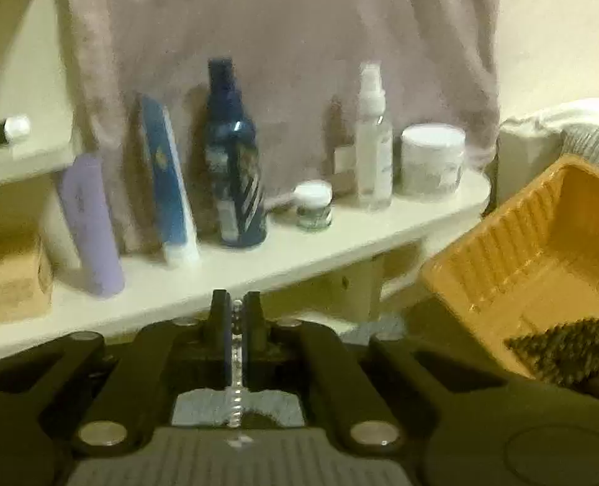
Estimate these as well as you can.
Q: Which is the more distant of pixel x=205, y=206 and pixel x=402, y=395?
A. pixel x=205, y=206
B. pixel x=402, y=395
A: A
Q: Which is the more distant of pixel x=457, y=220 and pixel x=104, y=256?
A. pixel x=104, y=256
B. pixel x=457, y=220
A: B
Q: Which is the more distant of pixel x=101, y=363 and pixel x=554, y=119?
A. pixel x=101, y=363
B. pixel x=554, y=119
A: B
Q: So how far away from us is pixel x=58, y=362 in this picture?
A. 0.076 metres
B. 0.165 metres
A: A
